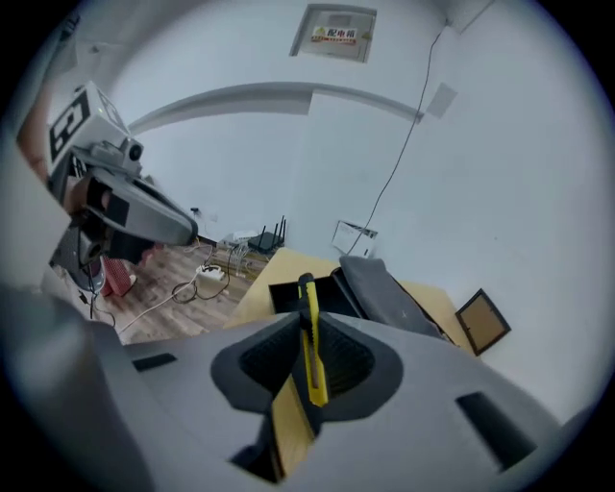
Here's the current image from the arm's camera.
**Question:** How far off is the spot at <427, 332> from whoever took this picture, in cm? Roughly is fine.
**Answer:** 17 cm

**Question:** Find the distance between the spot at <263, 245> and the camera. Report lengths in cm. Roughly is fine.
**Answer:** 98 cm

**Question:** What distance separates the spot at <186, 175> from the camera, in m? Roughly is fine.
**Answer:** 1.17 m

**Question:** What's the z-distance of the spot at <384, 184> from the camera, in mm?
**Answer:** 807 mm

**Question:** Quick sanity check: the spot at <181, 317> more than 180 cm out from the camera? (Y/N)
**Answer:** N

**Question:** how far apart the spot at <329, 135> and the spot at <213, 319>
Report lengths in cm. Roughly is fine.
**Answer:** 140 cm

